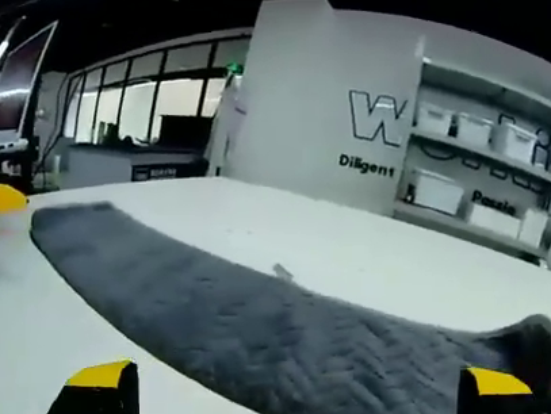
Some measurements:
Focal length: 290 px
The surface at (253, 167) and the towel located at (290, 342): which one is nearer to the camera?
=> The towel located at (290, 342)
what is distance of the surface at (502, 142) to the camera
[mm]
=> About 1542 mm
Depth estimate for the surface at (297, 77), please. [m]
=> About 2.635 m
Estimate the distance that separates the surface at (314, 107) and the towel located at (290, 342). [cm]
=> About 267.7 cm
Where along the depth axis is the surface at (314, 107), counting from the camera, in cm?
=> About 263.5 cm
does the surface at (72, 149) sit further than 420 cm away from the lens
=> No
